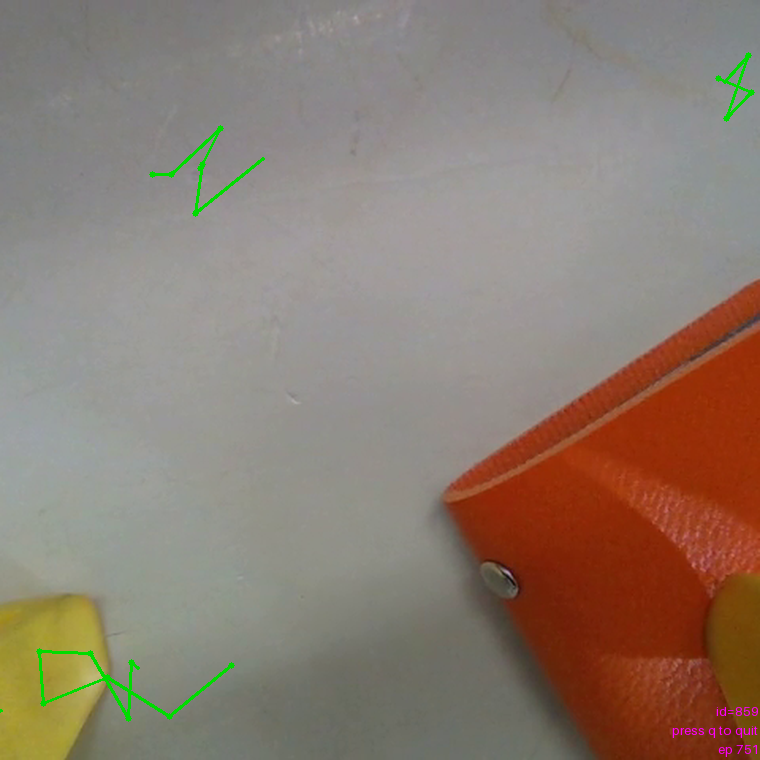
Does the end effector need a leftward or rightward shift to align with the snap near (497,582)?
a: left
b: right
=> b
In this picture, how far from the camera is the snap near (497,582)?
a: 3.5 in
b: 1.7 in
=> a
